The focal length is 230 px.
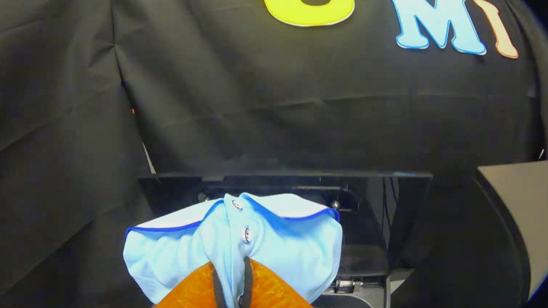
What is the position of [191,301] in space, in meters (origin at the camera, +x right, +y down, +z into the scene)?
(-0.035, 0.079, 0.083)

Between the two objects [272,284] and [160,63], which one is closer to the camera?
[272,284]

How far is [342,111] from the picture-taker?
713 mm

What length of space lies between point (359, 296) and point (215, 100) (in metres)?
0.674

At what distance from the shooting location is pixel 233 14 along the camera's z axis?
568 mm

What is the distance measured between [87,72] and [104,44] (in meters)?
0.128

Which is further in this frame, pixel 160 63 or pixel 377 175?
pixel 160 63

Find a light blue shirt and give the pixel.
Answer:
(291, 246)

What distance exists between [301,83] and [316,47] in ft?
0.468

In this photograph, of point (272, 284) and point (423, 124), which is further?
point (423, 124)

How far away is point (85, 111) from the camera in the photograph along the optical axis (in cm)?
47.6

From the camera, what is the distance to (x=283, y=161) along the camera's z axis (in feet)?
2.616

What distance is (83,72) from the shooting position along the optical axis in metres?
0.453

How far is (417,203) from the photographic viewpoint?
230mm

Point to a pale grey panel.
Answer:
(537, 209)

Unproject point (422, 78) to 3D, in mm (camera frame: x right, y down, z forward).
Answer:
(498, -282, 610)

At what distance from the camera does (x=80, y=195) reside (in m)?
0.464

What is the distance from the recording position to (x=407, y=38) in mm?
558

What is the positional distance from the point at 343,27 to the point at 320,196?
62.7 cm
